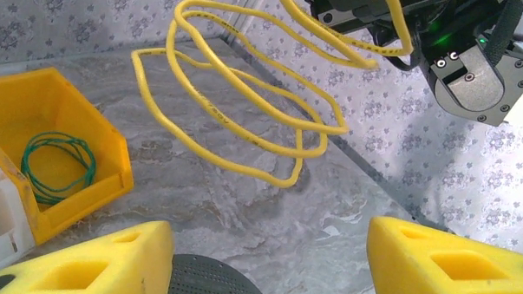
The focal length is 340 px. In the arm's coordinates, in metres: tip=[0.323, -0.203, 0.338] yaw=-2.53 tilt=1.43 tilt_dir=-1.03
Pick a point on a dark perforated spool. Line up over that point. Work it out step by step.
Dark perforated spool: at (207, 287)
Where the gripper would land: below the picture
Offset right in the picture ~ 0.069 m
Offset up in the picture ~ 0.120 m
Picture right, in the arm's axes = (cos(yaw), sin(yaw)) = (cos(-2.53), sin(-2.53)) = (-0.819, -0.574)
Picture up, in the arm's axes = (-sin(yaw), cos(yaw)) = (0.574, -0.819)
Move = offset right * picture right + offset up * picture up = 0.069 * (-0.819, -0.574) + 0.120 * (0.574, -0.819) = (0.012, -0.138) m
Goal = tip + move = (0.323, -0.203) + (0.012, -0.138) = (0.335, -0.341) m
Distance to move = sqrt(0.012**2 + (-0.138)**2) = 0.139 m
Lined up before the move (within 0.02 m)? 0.139 >= 0.02, so no
